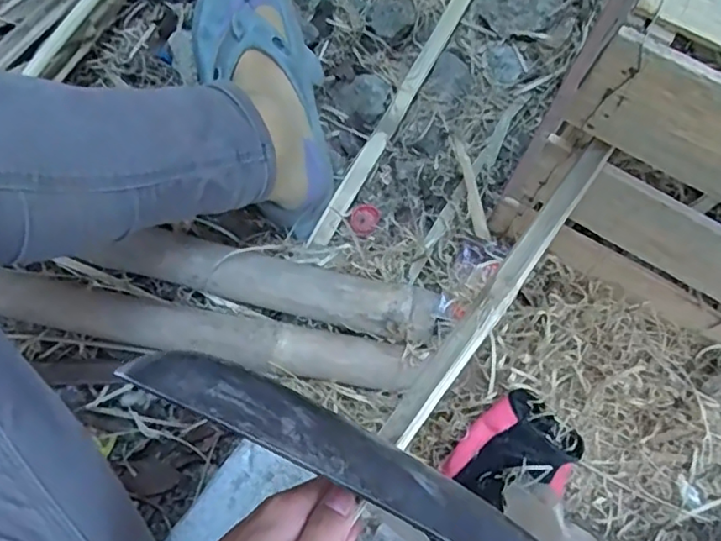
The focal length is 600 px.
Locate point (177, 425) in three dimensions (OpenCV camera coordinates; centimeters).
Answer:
(-17.4, 14.8, 57.3)

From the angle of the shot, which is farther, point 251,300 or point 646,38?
point 251,300

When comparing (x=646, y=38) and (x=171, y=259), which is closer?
(x=646, y=38)

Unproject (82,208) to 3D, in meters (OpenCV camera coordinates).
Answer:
(-0.180, -0.040, 0.390)

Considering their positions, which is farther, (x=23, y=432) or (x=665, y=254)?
(x=665, y=254)

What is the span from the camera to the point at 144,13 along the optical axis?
70.7cm

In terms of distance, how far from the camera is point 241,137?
513mm

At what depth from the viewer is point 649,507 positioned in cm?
55.8

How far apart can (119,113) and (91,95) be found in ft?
0.07

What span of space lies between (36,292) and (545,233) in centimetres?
47.4

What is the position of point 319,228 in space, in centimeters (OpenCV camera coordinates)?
(-4.4, -4.5, 65.1)

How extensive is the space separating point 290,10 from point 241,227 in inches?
9.57

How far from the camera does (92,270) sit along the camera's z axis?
59.4cm

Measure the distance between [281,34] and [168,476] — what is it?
0.45 meters

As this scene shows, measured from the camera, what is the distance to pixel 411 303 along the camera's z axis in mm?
567

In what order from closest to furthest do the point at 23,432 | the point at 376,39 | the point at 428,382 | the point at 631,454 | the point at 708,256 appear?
the point at 23,432 < the point at 428,382 < the point at 708,256 < the point at 631,454 < the point at 376,39

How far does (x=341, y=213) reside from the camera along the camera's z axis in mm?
660

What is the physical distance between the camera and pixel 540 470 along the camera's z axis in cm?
53.4

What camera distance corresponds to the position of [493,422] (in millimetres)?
539

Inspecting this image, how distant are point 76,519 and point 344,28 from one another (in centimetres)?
59.5

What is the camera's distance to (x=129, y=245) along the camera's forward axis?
0.56m

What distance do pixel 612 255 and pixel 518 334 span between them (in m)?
0.11

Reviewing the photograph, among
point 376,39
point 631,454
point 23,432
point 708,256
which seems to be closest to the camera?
point 23,432
